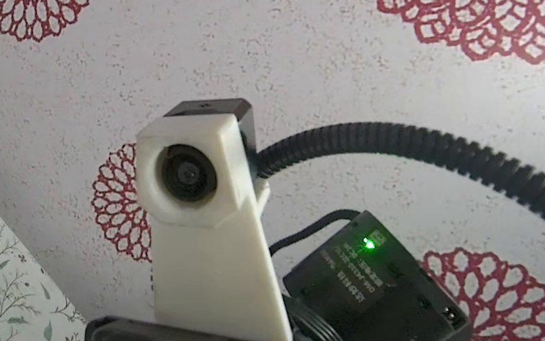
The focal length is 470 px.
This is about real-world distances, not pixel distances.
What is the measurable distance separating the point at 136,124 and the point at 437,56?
1.264ft

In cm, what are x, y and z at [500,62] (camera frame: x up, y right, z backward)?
(12.5, 25.0, -67.7)

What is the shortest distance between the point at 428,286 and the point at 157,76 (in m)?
0.492

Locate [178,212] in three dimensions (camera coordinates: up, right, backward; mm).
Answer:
(-14, -33, -167)

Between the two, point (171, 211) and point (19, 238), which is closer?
point (171, 211)

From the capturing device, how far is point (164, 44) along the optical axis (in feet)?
2.100

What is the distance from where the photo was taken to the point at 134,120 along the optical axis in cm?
65.9

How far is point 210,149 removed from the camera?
0.509 feet

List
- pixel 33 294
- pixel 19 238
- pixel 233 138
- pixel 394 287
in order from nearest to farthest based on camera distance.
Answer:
1. pixel 233 138
2. pixel 394 287
3. pixel 33 294
4. pixel 19 238

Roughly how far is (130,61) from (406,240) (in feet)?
1.373

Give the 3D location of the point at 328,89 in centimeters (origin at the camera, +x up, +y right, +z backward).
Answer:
(10.0, 6.5, -66.8)

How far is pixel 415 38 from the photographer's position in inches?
26.07

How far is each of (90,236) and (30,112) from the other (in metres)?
0.203

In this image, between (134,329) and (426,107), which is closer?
(134,329)

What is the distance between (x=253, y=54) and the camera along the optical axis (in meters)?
0.651

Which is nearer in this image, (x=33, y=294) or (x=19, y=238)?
(x=33, y=294)

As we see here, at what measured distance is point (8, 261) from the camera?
1.851 feet

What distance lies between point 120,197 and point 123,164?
0.157ft

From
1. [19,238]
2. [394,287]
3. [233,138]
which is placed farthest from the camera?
[19,238]

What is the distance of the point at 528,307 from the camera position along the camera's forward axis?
2.404 ft

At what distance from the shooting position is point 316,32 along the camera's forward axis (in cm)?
65.1

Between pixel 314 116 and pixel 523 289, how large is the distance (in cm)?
30.1

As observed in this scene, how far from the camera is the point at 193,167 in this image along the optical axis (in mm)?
163
